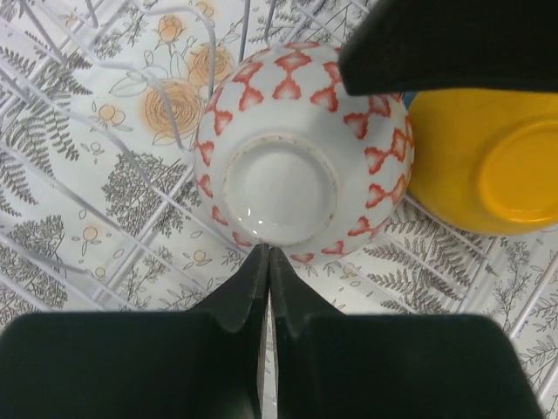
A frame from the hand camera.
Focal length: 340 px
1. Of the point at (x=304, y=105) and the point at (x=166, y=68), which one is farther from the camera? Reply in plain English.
The point at (x=166, y=68) is deeper.
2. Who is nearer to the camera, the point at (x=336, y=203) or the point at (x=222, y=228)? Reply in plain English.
It looks like the point at (x=336, y=203) is nearer.
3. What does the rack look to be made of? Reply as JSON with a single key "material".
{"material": "coated metal wire"}
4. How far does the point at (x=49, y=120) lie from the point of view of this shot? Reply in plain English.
22.4cm.
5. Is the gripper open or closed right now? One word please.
Closed
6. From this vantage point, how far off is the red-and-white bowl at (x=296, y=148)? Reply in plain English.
Maybe 13.0cm.
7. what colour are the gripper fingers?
Black or very dark grey
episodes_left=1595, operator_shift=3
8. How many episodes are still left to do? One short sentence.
There are 1595 episodes left.
